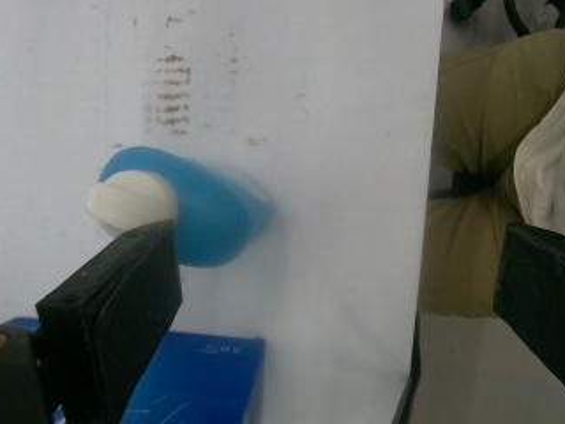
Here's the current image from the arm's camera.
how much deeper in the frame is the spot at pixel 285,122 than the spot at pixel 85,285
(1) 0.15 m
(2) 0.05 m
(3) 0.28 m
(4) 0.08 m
3
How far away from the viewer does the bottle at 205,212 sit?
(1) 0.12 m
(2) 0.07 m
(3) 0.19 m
3
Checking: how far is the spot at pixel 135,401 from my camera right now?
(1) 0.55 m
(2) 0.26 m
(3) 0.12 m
2
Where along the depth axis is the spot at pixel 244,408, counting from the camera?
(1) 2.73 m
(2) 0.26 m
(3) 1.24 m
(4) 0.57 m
2
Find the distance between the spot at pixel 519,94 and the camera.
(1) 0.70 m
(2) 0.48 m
2
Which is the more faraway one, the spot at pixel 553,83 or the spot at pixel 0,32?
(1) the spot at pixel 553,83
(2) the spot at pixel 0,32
1
